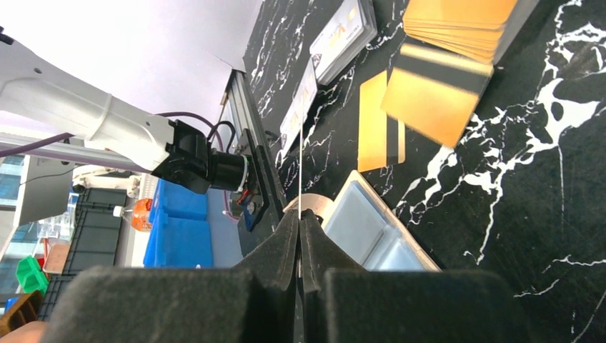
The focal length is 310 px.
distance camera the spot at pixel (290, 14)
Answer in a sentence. From where the picture was taken, the spot at pixel (290, 14) is about 48.4 centimetres away.
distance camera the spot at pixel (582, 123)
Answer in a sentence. From where the picture was taken, the spot at pixel (582, 123) is about 14.2 centimetres away.
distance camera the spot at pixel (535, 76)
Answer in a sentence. From where the picture was taken, the spot at pixel (535, 76) is about 16.3 centimetres away.
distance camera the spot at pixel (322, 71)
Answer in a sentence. From where the picture was taken, the spot at pixel (322, 71) is about 33.0 centimetres away.
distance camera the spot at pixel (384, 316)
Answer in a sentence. From where the picture was taken, the spot at pixel (384, 316) is about 3.1 centimetres away.
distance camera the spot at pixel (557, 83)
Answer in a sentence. From where the picture was taken, the spot at pixel (557, 83) is about 15.3 centimetres away.
